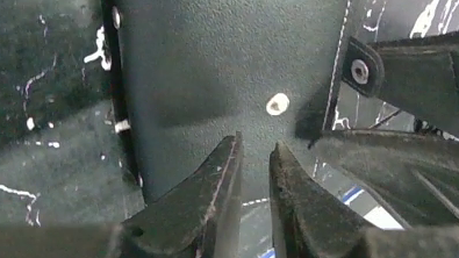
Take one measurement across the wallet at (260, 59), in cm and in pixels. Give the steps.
Real size: about 8.0 cm
Endpoints: (124, 80), (348, 47)
Size in pixels = sqrt((348 - 124)^2 + (80 - 47)^2) = 226 px
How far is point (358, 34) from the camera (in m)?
0.25
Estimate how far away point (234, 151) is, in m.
0.12
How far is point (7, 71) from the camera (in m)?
0.13
